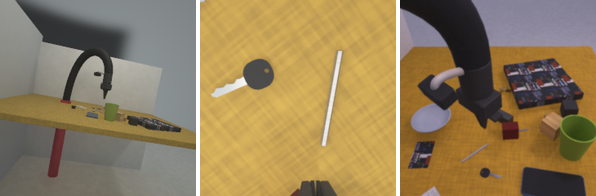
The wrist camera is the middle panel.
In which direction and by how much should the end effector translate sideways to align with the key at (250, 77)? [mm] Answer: 48 to the left
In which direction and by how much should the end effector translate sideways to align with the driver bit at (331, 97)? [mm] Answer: 19 to the right
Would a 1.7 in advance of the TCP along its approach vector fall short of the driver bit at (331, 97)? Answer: yes
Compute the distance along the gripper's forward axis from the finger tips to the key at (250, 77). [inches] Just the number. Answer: 3.9
